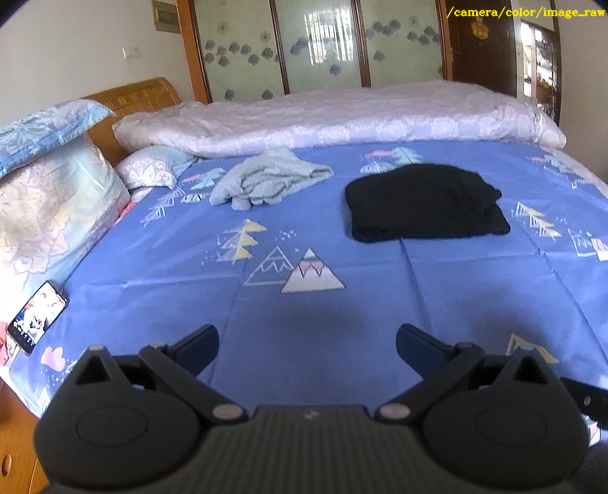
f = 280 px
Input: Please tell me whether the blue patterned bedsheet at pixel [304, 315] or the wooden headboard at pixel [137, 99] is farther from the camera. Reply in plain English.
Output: Comparing the wooden headboard at pixel [137, 99] and the blue patterned bedsheet at pixel [304, 315], the more distant object is the wooden headboard.
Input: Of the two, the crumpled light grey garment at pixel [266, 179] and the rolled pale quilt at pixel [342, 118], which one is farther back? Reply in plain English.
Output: Of the crumpled light grey garment at pixel [266, 179] and the rolled pale quilt at pixel [342, 118], the one sitting further away is the rolled pale quilt.
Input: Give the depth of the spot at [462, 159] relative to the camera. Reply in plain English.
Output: The camera sees the spot at [462, 159] at a depth of 707 millimetres.
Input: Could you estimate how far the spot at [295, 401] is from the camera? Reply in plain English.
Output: From where the picture was taken, the spot at [295, 401] is about 257 millimetres away.
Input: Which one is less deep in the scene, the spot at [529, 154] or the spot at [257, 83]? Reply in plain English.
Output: Of the spot at [529, 154] and the spot at [257, 83], the lower depth value goes to the spot at [529, 154].
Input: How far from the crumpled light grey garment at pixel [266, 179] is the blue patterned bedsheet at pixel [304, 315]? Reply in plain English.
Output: Measured point to point, the blue patterned bedsheet at pixel [304, 315] and the crumpled light grey garment at pixel [266, 179] are 340 millimetres apart.
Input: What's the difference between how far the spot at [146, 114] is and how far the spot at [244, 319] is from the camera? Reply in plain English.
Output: Depth-wise, the spot at [146, 114] exceeds the spot at [244, 319] by 717 millimetres.
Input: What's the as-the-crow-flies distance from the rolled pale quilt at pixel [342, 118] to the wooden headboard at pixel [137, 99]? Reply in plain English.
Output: The segment joining the rolled pale quilt at pixel [342, 118] and the wooden headboard at pixel [137, 99] has a length of 1120 millimetres.
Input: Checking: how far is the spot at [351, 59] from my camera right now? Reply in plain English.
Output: Measured from the camera, the spot at [351, 59] is 1797 millimetres away.
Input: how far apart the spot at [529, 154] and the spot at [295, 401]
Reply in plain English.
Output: distance from the spot at [529, 154] to the spot at [295, 401] is roughly 1036 millimetres
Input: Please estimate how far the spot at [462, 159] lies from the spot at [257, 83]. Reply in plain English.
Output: The 3D distance between the spot at [462, 159] and the spot at [257, 83] comes to 1864 millimetres.
